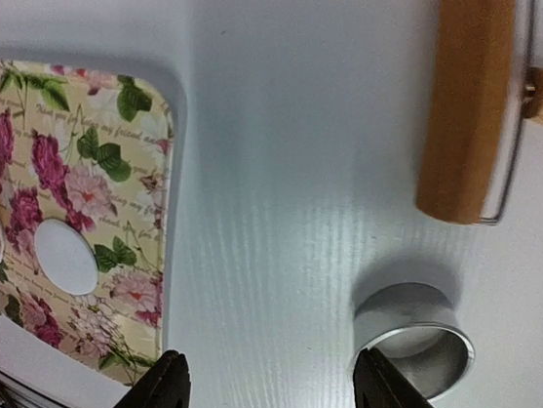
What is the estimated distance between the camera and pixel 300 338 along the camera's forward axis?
0.180 m

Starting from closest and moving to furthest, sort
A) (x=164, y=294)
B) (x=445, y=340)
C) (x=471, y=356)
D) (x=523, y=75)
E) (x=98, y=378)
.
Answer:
(x=523, y=75) → (x=471, y=356) → (x=445, y=340) → (x=164, y=294) → (x=98, y=378)

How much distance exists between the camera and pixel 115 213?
169 millimetres

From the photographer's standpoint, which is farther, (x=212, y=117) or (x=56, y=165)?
(x=56, y=165)

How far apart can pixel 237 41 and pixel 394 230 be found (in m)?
0.108

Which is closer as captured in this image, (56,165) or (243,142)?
(243,142)

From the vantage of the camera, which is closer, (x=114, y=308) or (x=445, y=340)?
(x=445, y=340)

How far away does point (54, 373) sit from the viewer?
26.8cm

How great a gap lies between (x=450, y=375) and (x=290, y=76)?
163mm

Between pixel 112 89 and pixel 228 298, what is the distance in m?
0.124

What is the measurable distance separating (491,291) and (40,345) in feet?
1.194

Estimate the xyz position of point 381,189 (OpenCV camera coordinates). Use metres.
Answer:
(0.048, -0.006, 0.141)

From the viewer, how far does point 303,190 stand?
0.148 metres

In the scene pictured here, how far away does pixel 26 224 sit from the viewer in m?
0.187

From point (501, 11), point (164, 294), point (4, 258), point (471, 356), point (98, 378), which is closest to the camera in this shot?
point (501, 11)

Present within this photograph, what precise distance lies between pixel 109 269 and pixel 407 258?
0.167 meters

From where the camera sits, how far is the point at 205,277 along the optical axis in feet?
0.577

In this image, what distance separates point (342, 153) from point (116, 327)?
18.6cm

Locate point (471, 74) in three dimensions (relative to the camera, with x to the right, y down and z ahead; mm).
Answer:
(67, -43, 93)

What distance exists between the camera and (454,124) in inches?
3.99

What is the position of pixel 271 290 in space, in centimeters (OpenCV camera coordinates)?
(0.0, 4.5, 17.1)

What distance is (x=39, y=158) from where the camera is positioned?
16.6 cm

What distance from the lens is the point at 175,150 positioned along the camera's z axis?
152 mm
